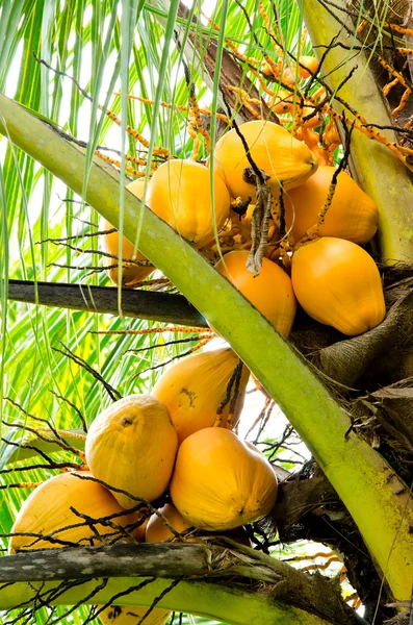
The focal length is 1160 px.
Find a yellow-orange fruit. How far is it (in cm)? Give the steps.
Position in the image: (60, 515)
Opposite edges: (11, 528), (115, 500)
Span in pixels = sqrt((115 - 11)^2 + (528 - 500)^2) = 108 px
Actual span ≈ 19.0 cm
Depth = focal length * actual span / span in pixels = 1160 * 19.0 / 108 = 204.1 cm
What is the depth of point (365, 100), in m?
2.33
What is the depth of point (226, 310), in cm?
189.1
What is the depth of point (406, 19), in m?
2.41
